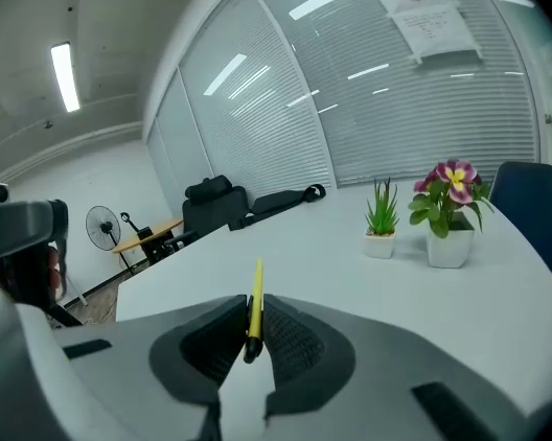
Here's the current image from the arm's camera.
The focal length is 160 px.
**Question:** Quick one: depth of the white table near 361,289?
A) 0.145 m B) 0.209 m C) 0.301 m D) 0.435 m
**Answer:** B)

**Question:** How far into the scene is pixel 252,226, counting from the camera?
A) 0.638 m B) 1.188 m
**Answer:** A)

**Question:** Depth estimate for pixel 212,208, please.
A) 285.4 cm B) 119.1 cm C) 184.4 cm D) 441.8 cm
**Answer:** B)

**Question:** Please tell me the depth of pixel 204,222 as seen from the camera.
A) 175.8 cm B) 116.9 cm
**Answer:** B)

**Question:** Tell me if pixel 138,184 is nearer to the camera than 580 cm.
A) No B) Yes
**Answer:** B)

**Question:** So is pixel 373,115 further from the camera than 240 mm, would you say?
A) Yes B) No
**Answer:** A)

